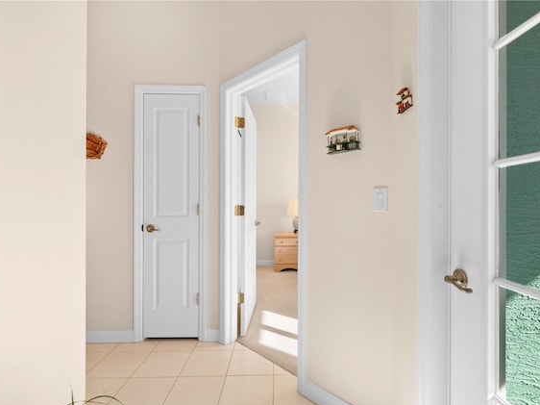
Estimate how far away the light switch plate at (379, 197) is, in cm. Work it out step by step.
Endpoints: (380, 186), (380, 211)
True size ≈ 11.8 cm
Size in pixels = 211 − 186 = 25 px
Focal length ≈ 340 px
Distance from the camera = focal length × true size ÷ size in pixels = 340 × 11.8 ÷ 25 = 160.5 cm
